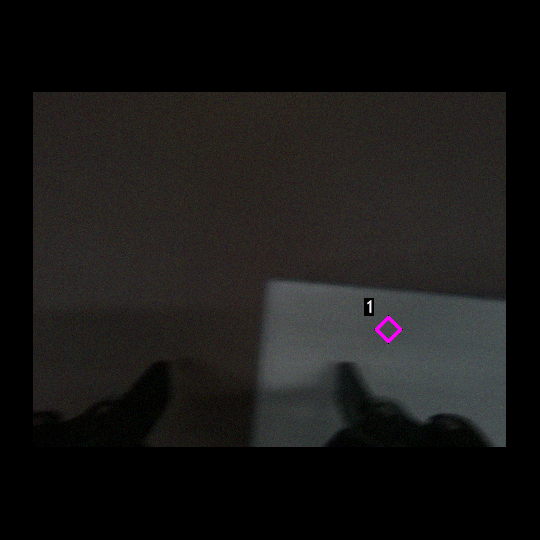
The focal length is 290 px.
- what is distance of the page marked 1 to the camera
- around 5.8 in
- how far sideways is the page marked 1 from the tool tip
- right by 2.7 in
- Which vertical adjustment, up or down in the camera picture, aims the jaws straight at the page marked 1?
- up
